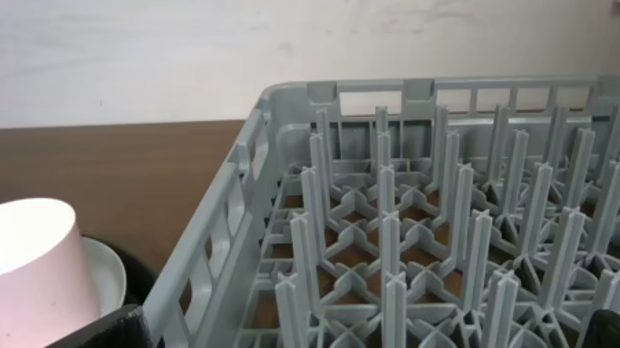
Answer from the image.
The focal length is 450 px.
How deep is the pink cup relative to the fingertips, in the gripper's pointing direction? In centimeters, please. Just the number.

16.5

side-to-side offset of the pink cup from fingertips
In centimeters, please. Just the number. Use signs: + is right.

-23.1

